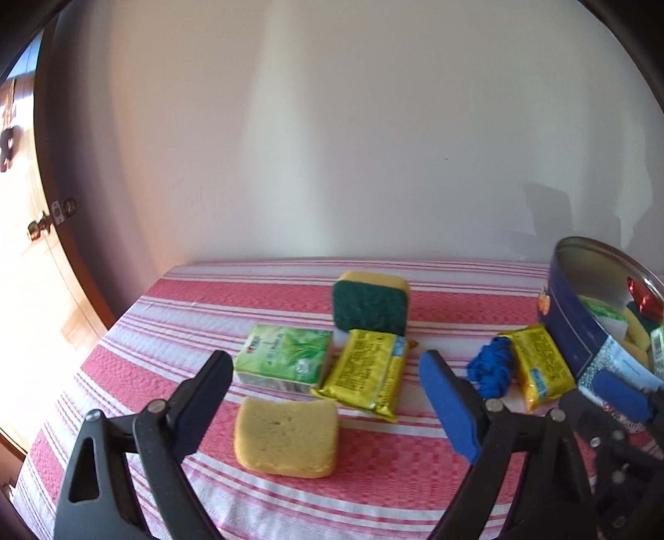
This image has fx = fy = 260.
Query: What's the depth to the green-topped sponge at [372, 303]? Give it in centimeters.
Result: 20.7
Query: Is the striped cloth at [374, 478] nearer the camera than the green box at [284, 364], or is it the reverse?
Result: striped cloth
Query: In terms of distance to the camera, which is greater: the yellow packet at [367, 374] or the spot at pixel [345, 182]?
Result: spot at pixel [345, 182]
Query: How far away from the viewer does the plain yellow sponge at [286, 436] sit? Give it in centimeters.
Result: 13.5
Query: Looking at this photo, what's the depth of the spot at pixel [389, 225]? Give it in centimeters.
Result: 32.3
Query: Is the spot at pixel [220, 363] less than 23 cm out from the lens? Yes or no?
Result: Yes.
